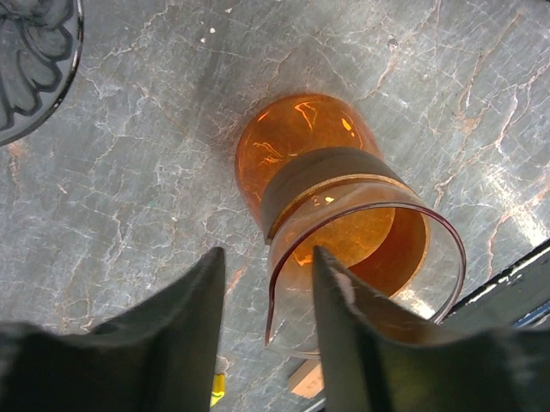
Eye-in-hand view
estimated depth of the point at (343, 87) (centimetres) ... 23
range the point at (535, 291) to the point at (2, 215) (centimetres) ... 42
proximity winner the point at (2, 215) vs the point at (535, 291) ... point at (2, 215)
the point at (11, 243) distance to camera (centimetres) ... 25
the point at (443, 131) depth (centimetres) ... 25
